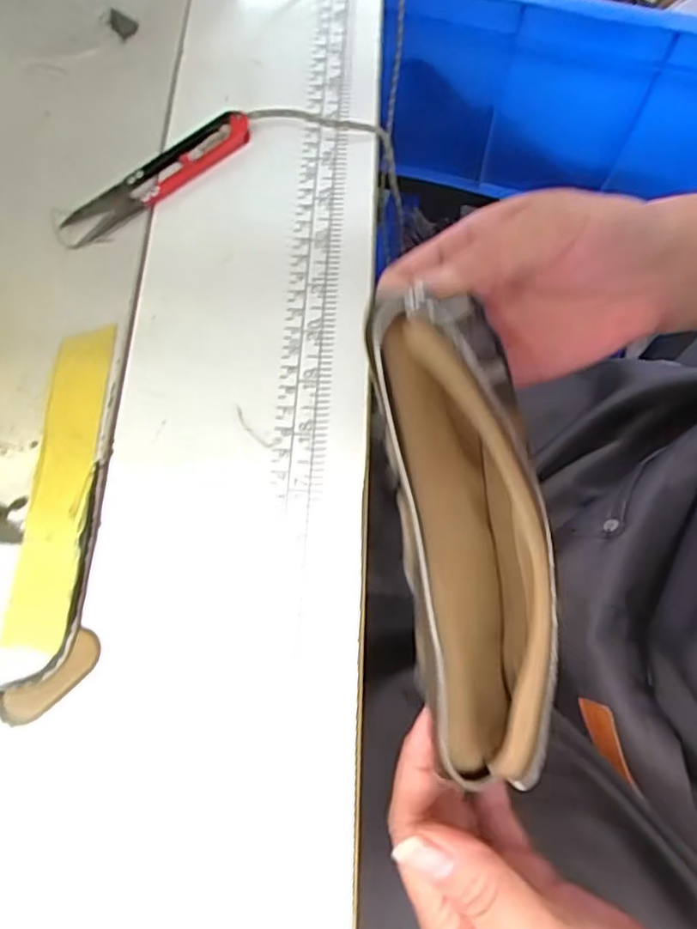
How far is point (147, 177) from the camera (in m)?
0.30
